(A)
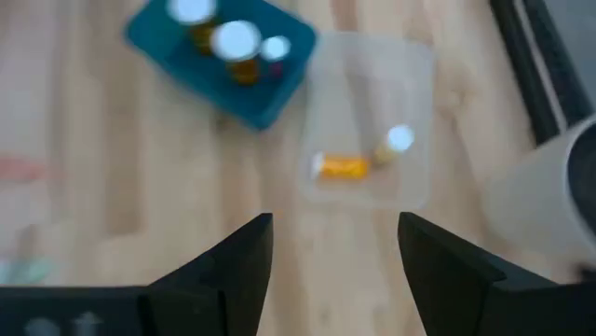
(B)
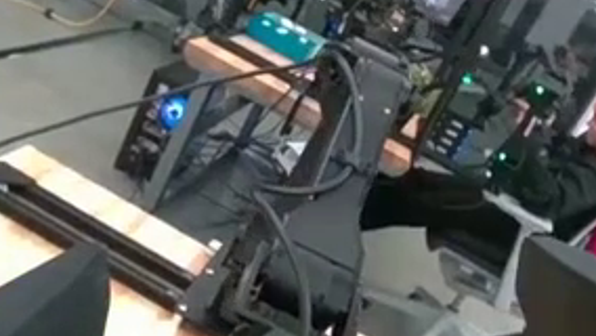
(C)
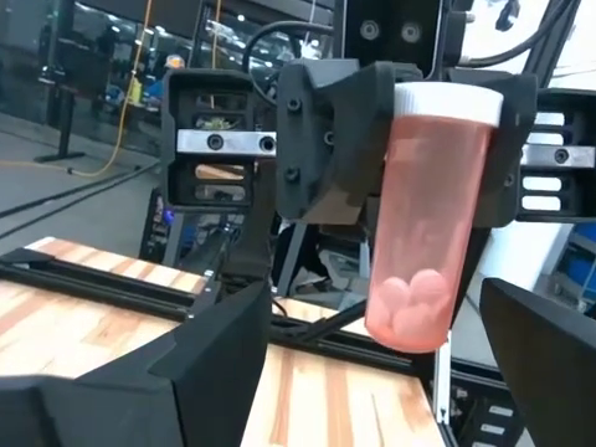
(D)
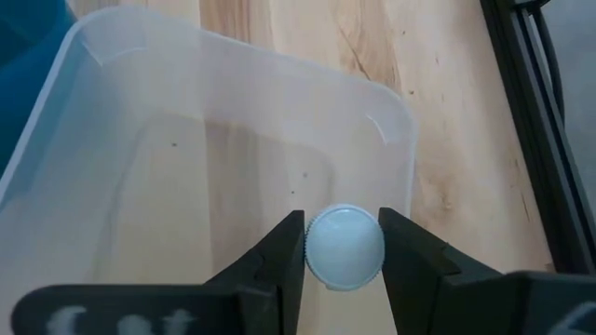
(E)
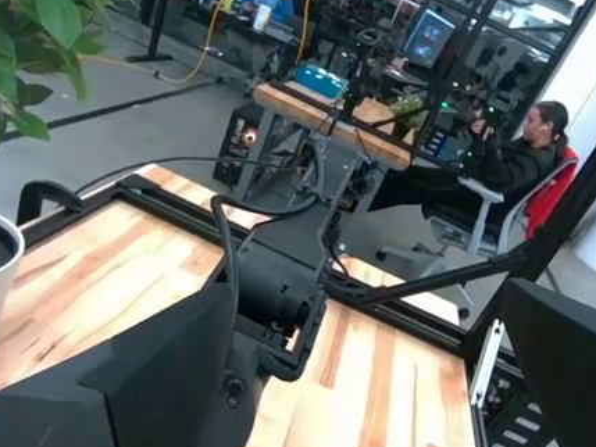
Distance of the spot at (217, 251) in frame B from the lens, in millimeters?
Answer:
956 millimetres
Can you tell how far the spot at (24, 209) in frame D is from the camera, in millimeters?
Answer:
138 millimetres
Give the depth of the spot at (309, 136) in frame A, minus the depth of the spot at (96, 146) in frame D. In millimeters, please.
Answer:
220 millimetres
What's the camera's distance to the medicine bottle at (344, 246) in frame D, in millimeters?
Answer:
89 millimetres
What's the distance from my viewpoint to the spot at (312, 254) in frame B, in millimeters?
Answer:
461 millimetres
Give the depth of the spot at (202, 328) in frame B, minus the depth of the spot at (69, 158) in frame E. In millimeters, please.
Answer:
-1794 millimetres
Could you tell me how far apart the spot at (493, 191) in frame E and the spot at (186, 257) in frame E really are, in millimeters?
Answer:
1747 millimetres
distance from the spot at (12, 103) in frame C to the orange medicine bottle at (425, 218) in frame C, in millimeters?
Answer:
5480 millimetres
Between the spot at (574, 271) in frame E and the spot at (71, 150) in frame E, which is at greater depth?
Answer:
The spot at (574, 271) in frame E
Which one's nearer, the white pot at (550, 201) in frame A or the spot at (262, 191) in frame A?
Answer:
The white pot at (550, 201) in frame A
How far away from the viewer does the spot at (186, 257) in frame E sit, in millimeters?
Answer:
798 millimetres
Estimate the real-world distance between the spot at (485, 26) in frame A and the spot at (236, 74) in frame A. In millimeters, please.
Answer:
353 millimetres
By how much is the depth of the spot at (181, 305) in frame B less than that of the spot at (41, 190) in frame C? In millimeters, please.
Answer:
2671 millimetres
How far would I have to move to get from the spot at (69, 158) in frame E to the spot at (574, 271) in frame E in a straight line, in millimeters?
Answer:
4463 millimetres
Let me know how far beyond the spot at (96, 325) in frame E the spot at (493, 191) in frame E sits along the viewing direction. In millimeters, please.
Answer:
1505 millimetres
